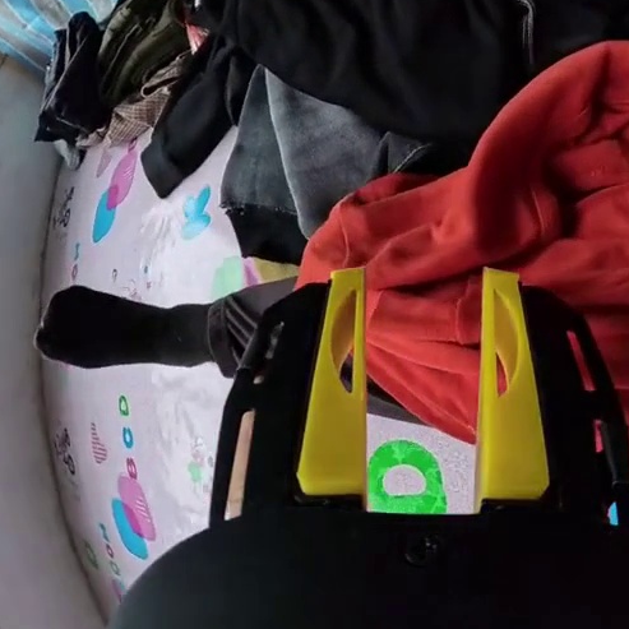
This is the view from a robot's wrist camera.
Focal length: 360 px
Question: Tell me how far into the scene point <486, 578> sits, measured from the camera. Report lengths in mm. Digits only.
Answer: 42

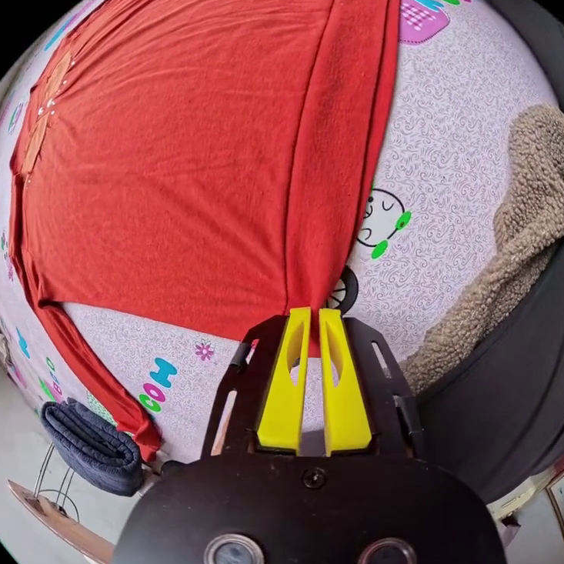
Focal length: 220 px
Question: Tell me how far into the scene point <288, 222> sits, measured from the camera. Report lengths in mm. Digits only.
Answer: 142

